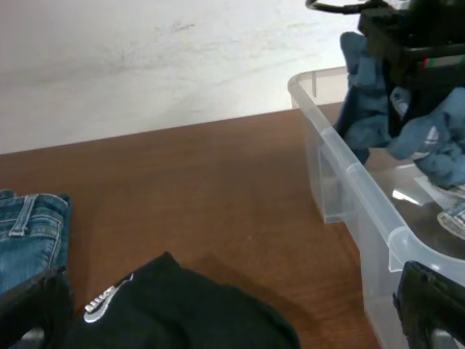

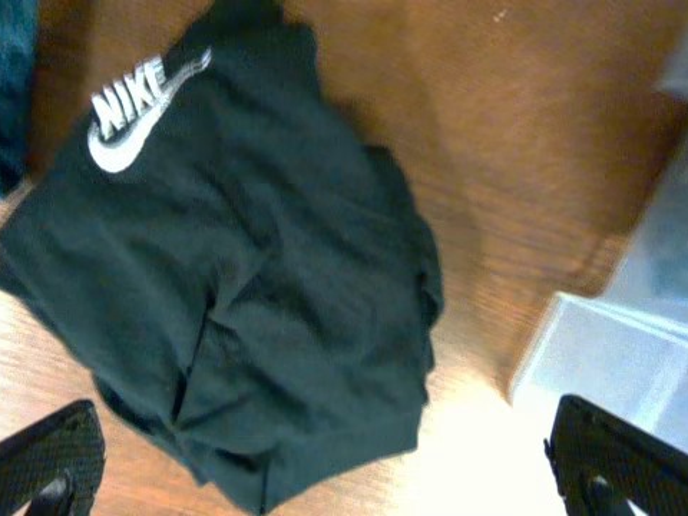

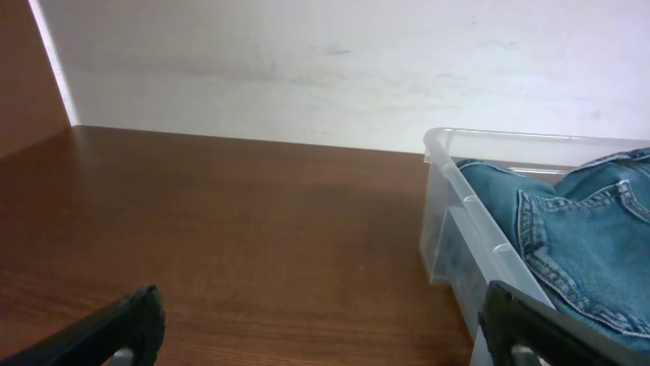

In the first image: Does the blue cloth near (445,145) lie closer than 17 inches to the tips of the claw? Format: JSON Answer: {"answer": true}
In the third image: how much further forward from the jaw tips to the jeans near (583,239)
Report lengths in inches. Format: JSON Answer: {"answer_in": 5.6}
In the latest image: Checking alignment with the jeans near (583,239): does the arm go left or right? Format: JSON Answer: {"answer": "right"}
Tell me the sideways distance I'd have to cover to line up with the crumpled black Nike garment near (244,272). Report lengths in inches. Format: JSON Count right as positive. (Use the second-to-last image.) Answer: {"right_in": -1.2}
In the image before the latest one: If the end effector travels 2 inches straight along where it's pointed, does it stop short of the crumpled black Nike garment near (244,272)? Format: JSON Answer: {"answer": true}
